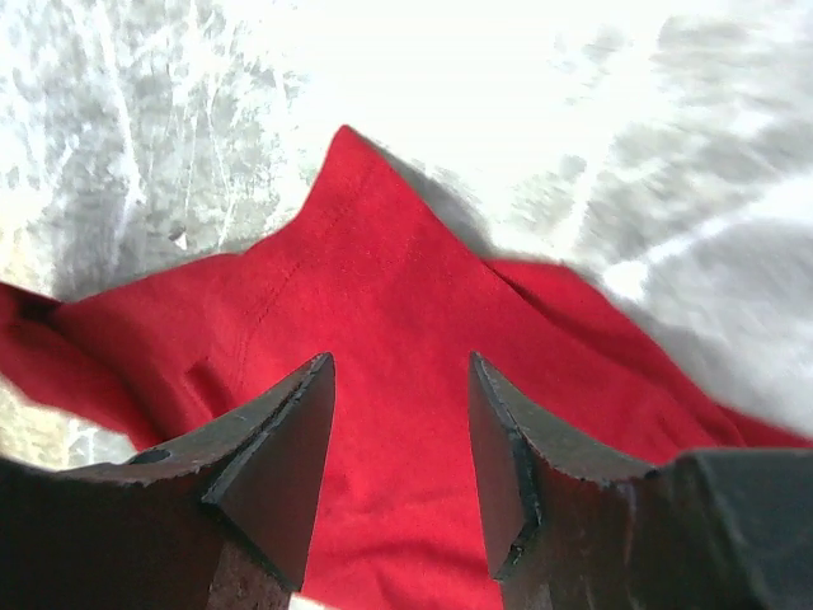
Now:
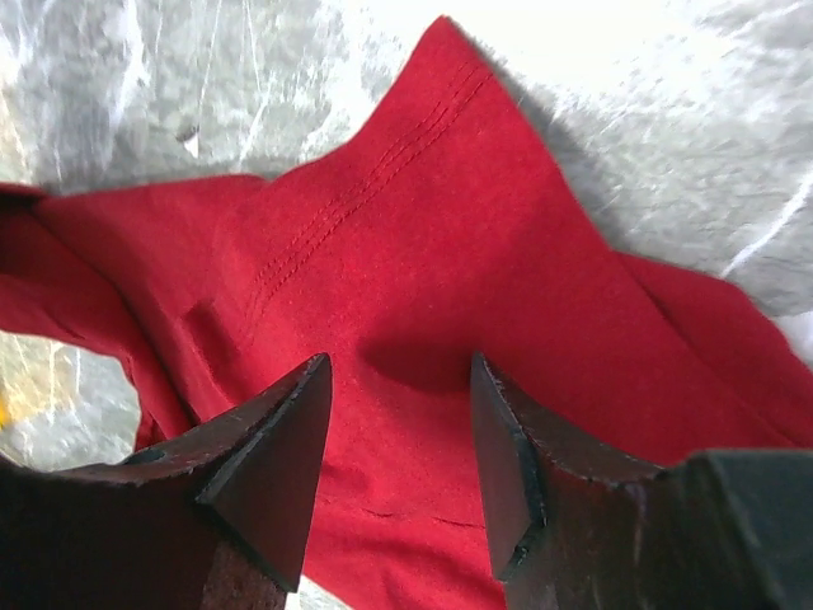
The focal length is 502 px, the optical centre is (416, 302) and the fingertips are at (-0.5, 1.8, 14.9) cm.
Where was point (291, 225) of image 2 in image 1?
[260, 280]
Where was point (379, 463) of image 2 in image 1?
[359, 464]
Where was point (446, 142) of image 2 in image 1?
[357, 205]
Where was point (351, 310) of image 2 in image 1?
[311, 334]
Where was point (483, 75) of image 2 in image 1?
[374, 158]
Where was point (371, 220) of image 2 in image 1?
[314, 266]
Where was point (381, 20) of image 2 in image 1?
[305, 134]
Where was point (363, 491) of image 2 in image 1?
[347, 491]
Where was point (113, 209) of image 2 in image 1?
[121, 300]
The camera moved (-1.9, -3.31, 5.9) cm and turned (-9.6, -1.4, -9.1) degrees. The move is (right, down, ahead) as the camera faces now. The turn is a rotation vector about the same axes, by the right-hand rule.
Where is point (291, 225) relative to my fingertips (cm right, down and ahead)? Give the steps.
Same point in image 1: (260, 280)
Lens distortion: small
Without the rotation = (260, 280) rotated by (9.6, 1.4, 9.1) degrees = (282, 171)
Shift in y = 171 - 225 = -54 px
Pixels from centre = 171 - 302 = -131 px
Depth = (focal length * move down - pixels from centre * move ahead) / shift = (502 * (-3.31) - (-131) * 5.9) / (-54) = (-1661.62 - (-772.9)) / (-54) = -888.72 / (-54) = 16.5 cm
Right of the camera = (x - centre x) * depth / focal length = (291 - 416) * 16.5 / 502 = -4.1 cm
Down from the camera = (y - centre y) * depth / focal length = (225 - 302) * 16.5 / 502 = -2.5 cm
From the fingertips = (right, down, depth) - fingertips = (-4.1, -2.5, 16.5) - (-0.5, 1.8, 14.9) = (-3.6, -4.3, 1.6) cm
Between the fingers? no
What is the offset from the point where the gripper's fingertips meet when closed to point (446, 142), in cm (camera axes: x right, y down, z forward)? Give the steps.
Same point in image 1: (357, 205)
Lens distortion: small
Without the rotation = (357, 205) rotated by (9.6, 1.4, 9.1) degrees = (390, 107)
Shift in x = 390 - 446 = -56 px
Pixels from centre = 390 - 416 = -26 px
Depth = (focal length * move right - pixels from centre * move ahead) / shift = (502 * (-1.9) - (-26) * 5.9) / (-56) = (-953.8 - (-153.4)) / (-56) = -800.4 / (-56) = 14.3 cm
Right of the camera = (x - centre x) * depth / focal length = (446 - 416) * 14.3 / 502 = 0.9 cm
Down from the camera = (y - centre y) * depth / focal length = (142 - 302) * 14.3 / 502 = -4.6 cm
From the fingertips = (right, down, depth) - fingertips = (0.9, -4.6, 14.3) - (-0.5, 1.8, 14.9) = (1.4, -6.4, -0.6) cm
Between the fingers? no
